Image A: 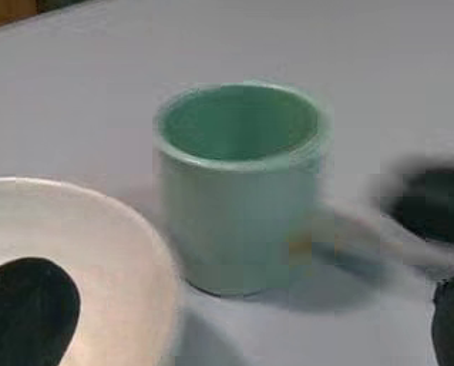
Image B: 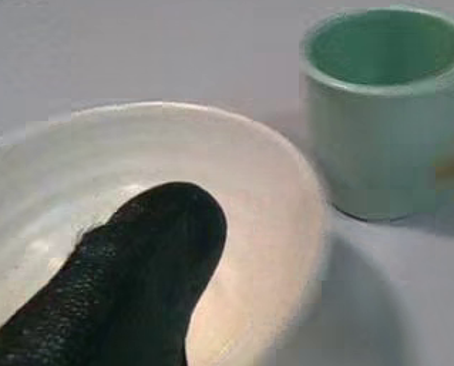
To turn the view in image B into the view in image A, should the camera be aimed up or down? up
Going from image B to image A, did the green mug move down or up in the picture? down
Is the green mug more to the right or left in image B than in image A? right
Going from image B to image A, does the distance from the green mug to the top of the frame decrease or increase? increase
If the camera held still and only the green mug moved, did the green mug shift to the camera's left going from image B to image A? yes
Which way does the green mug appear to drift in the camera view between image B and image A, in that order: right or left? left
